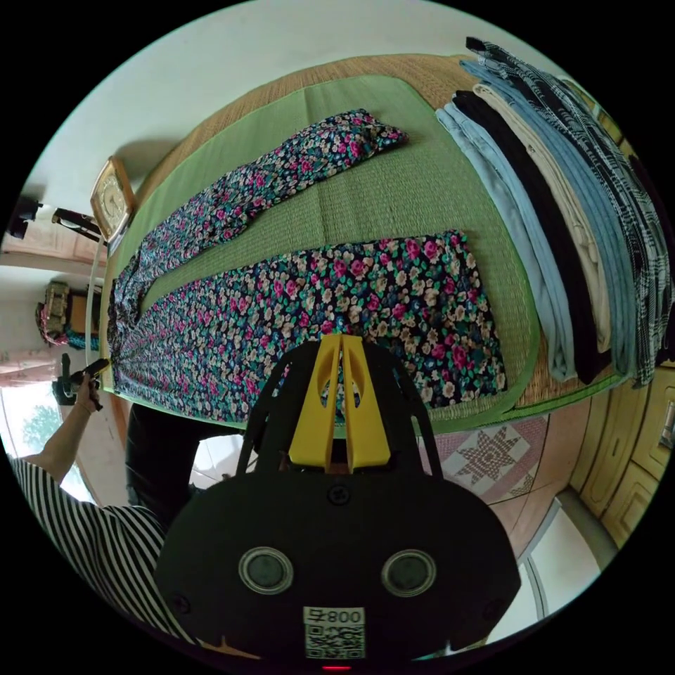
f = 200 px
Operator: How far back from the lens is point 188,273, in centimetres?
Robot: approximately 24.5 cm
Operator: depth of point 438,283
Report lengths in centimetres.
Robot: approximately 14.7 cm
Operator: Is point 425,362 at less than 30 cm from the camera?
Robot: yes
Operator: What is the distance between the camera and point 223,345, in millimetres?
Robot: approximately 213 mm
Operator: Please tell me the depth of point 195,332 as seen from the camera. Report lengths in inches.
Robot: approximately 9.2 in
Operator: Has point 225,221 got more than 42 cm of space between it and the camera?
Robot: no
